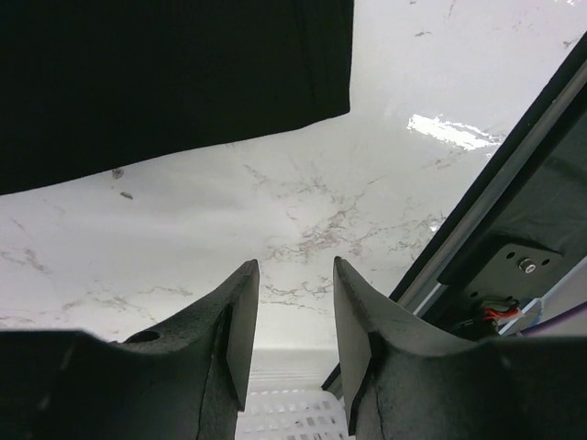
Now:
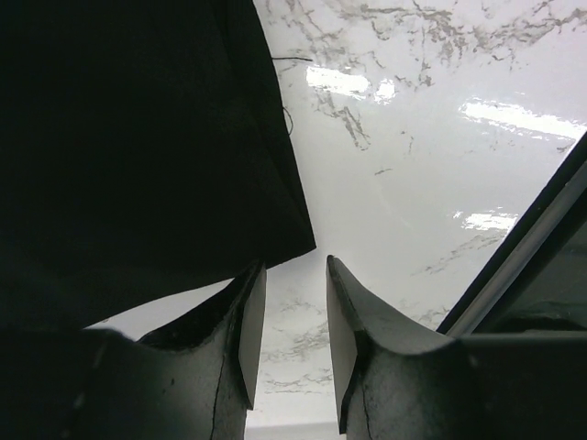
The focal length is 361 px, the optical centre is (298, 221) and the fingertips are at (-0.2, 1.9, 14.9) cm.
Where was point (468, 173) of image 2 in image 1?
[490, 54]
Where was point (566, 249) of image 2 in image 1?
[549, 161]
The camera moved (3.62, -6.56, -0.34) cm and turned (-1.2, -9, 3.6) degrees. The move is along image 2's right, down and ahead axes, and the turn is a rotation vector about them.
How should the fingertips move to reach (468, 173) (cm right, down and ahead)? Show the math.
Match in image 1: (490, 54)
Lens distortion: small
Corrected for the turn = (490, 54) rotated by (1.2, 9, -3.6) degrees = (560, 12)
Parallax in y = 12 - 173 = -161 px
Pixels from centre = 12 - 221 = -209 px
Depth = (focal length × move down - pixels from centre × move ahead) / parallax = (361 × (-6.56) - (-209) × (-0.34)) / (-161) = (-2368.16 - 71.06) / (-161) = -2439.22 / (-161) = 15.2 cm
Right of the camera = (x - centre x) × depth / focal length = (468 - 298) × 15.2 / 361 = 7.2 cm
Down from the camera = (y - centre y) × depth / focal length = (173 - 221) × 15.2 / 361 = -2.0 cm
Offset = (right, down, depth) - fingertips = (7.2, -2.0, 15.2) - (-0.2, 1.9, 14.9) = (7.4, -3.9, 0.3) cm
Would the fingertips close on that exact spot? no
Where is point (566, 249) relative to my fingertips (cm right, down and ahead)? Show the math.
Match in image 1: (549, 161)
Lens distortion: small
Corrected for the turn = (549, 161) rotated by (1.2, 9, -3.6) degrees = (640, 125)
Parallax in y = 125 - 249 = -124 px
Pixels from centre = 125 - 221 = -96 px
Depth = (focal length × move down - pixels from centre × move ahead) / parallax = (361 × (-6.56) - (-96) × (-0.34)) / (-124) = (-2368.16 - 32.64) / (-124) = -2400.8 / (-124) = 19.4 cm
Right of the camera ≈ 14.6 cm
Down from the camera ≈ 1.6 cm
Offset = (right, down, depth) - fingertips = (14.6, 1.6, 19.4) - (-0.2, 1.9, 14.9) = (14.8, -0.3, 4.5) cm
Would the fingertips close on that exact spot? no
